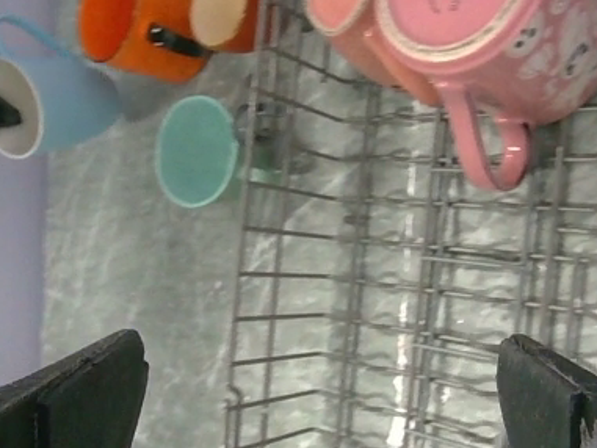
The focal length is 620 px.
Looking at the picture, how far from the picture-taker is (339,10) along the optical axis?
35.3 centimetres

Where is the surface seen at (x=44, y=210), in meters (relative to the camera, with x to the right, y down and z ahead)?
(-0.314, -0.015, 0.790)

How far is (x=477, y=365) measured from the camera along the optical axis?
381mm

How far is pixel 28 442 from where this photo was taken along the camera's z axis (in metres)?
0.09

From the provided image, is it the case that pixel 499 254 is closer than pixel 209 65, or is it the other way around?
pixel 499 254

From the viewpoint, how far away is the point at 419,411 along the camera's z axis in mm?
405

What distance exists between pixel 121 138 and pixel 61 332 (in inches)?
9.37

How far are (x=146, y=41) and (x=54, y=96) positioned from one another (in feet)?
0.32

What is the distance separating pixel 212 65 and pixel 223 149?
0.289 ft

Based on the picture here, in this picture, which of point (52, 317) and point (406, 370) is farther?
point (52, 317)

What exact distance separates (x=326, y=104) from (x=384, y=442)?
0.26 meters

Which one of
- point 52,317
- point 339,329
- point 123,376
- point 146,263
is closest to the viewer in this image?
point 123,376

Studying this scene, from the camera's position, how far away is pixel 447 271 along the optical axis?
0.40 m

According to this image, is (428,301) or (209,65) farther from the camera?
(209,65)

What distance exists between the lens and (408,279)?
419 millimetres

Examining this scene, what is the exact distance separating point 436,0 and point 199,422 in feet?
1.37

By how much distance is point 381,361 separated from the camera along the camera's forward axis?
16.88 inches

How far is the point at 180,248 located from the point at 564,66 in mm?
387

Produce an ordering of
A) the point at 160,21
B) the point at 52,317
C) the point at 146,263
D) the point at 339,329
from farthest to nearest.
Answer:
1. the point at 52,317
2. the point at 146,263
3. the point at 160,21
4. the point at 339,329

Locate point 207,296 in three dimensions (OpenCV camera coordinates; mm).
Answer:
(-81, 66, 556)

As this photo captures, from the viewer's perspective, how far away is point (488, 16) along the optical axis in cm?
26.2

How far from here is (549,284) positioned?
0.35 metres

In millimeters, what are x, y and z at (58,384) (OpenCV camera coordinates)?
(-40, 27, 103)
